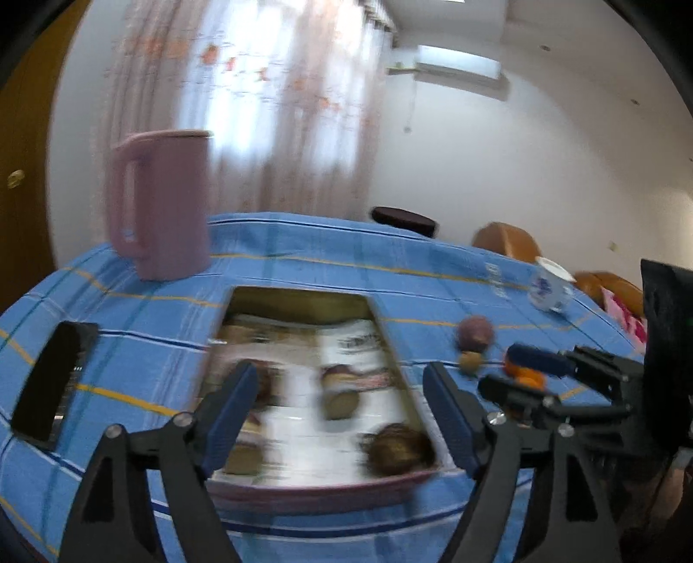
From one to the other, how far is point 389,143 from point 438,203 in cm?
79.1

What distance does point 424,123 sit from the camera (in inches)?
82.94

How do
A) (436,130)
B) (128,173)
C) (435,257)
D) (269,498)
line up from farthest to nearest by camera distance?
(436,130) → (435,257) → (128,173) → (269,498)

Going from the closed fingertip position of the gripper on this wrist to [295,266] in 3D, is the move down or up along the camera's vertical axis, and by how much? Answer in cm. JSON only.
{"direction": "up", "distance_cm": 8.3}

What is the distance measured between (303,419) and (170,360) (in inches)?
5.27

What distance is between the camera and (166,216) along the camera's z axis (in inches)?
11.41

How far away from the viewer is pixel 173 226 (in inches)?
11.89

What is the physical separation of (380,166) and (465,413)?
274.8 cm

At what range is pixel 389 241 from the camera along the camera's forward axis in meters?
0.494

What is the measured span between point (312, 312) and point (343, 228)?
25.5cm

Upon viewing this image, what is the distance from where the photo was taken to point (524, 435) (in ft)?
0.209

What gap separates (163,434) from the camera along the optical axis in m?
0.060

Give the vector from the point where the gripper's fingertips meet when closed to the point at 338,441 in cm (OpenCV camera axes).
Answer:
(0.0, 7.1, 4.2)

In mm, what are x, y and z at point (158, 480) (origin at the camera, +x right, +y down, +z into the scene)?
(-116, 118, 108)

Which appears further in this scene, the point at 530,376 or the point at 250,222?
the point at 250,222

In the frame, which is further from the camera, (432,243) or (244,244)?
(432,243)

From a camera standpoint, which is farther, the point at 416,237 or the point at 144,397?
the point at 416,237

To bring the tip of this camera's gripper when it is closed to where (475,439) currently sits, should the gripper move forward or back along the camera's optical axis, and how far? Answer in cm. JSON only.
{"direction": "back", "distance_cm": 6.5}

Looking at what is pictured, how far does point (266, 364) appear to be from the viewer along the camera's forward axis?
23.0 centimetres

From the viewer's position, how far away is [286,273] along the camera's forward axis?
1.313 ft

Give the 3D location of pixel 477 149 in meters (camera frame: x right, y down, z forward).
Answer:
(1.336, -1.408, 2.003)

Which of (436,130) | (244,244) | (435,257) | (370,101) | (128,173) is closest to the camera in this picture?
(128,173)

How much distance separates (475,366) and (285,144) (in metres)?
1.416

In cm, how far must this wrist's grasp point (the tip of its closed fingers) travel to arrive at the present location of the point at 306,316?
15.7

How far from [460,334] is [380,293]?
0.142m

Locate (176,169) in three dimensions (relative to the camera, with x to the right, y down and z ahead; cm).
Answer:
(-21.3, -16.6, 27.0)

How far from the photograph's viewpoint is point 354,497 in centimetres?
11.3
